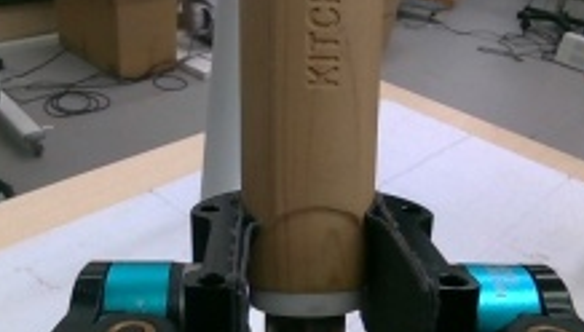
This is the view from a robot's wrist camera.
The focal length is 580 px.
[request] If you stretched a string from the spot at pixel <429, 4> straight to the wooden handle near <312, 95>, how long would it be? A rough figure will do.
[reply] 4.3m or so.
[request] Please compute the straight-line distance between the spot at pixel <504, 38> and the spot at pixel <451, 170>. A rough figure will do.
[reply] Roughly 3.3m.
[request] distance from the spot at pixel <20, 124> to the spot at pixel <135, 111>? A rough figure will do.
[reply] I'd say 0.4m.
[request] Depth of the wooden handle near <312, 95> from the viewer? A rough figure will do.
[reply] 0.1m or so.
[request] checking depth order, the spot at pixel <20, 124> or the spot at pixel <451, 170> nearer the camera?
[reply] the spot at pixel <451, 170>
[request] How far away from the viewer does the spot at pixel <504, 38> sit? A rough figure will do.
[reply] 3.7m from the camera.
